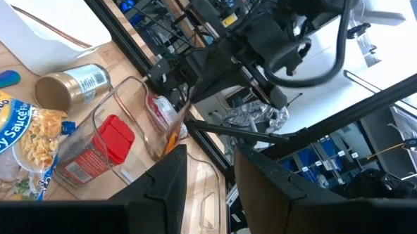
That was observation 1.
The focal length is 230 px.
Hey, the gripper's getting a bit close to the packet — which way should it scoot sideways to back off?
right
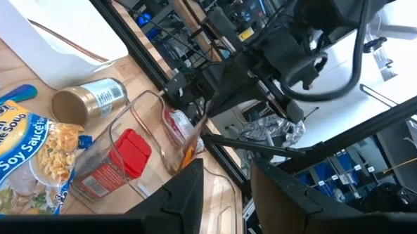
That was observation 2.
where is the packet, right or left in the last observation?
left
